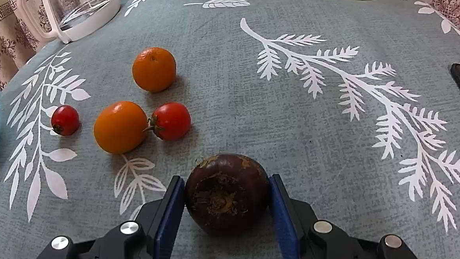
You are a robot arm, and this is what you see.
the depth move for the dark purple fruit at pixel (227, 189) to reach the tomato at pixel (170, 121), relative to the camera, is farther
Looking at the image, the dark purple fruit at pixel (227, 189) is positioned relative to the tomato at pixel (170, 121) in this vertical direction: down.
